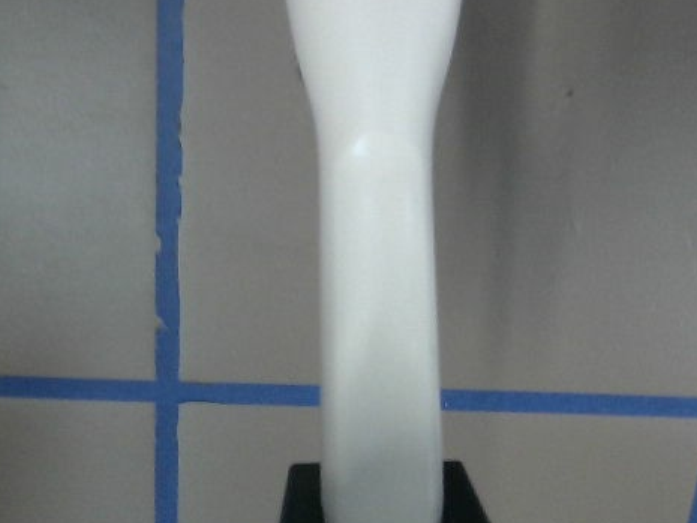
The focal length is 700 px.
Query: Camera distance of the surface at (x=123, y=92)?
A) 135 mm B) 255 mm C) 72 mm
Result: B
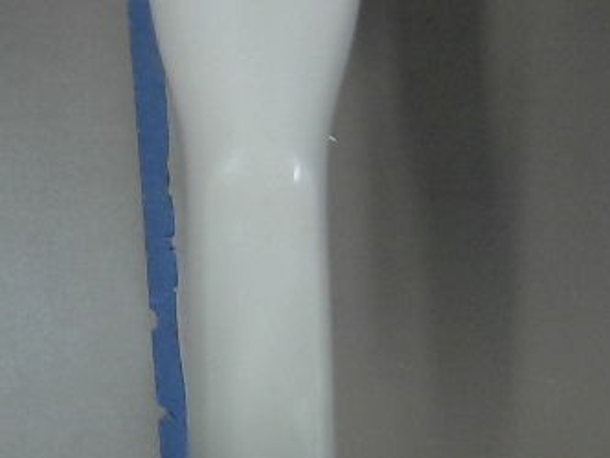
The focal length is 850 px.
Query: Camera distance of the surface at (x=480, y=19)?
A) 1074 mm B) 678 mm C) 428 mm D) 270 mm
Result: D
